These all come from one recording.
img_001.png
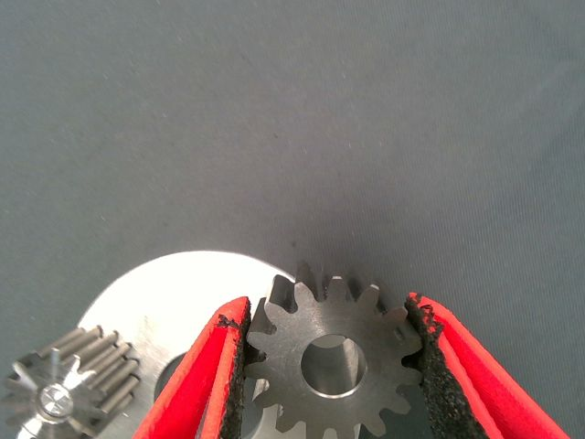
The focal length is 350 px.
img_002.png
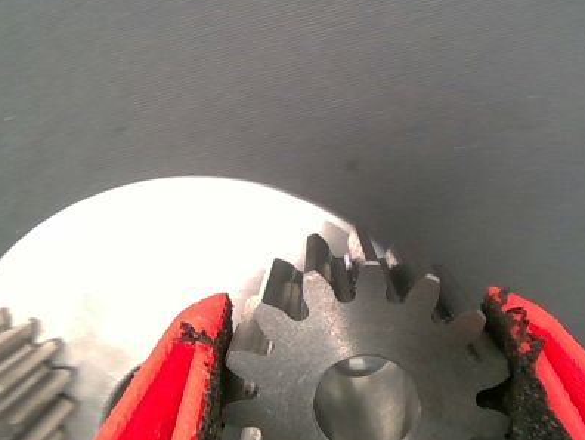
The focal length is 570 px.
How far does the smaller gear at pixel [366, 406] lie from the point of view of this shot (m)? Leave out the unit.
0.088
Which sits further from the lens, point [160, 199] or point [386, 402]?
point [160, 199]
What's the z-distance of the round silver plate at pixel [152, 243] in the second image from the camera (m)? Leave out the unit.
0.144
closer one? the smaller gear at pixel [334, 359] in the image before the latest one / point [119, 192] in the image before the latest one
smaller gear at pixel [334, 359] in the image before the latest one
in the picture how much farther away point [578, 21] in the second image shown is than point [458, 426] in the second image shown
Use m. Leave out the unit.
0.051
